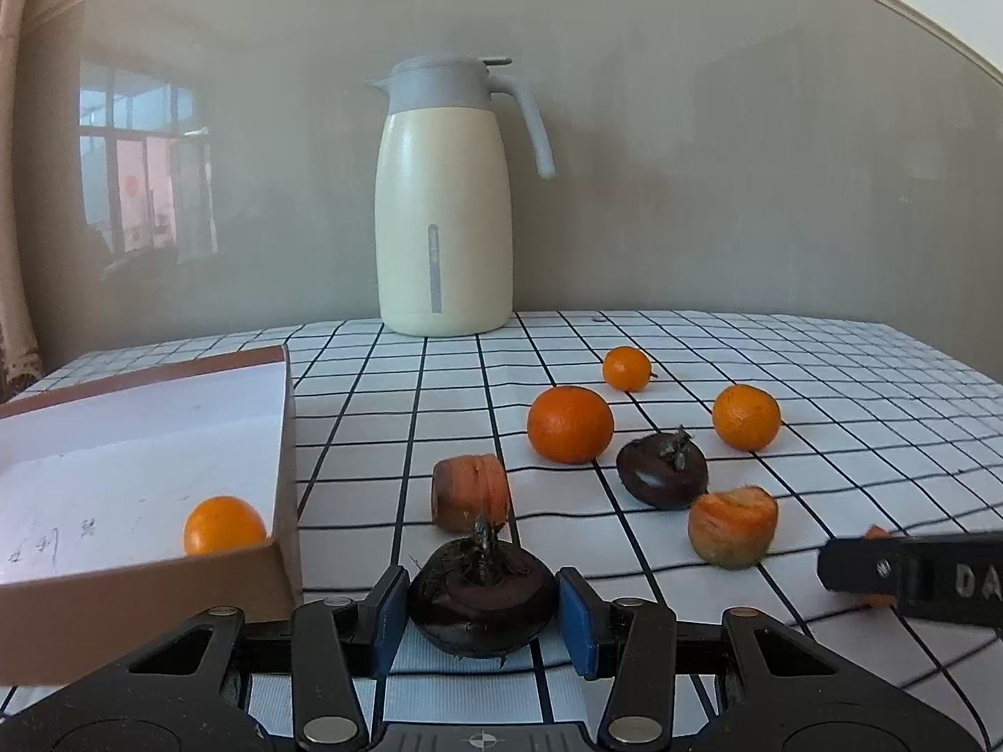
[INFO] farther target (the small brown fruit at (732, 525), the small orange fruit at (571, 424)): small orange fruit
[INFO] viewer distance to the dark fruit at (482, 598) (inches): 5.3
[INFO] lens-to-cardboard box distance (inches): 8.7
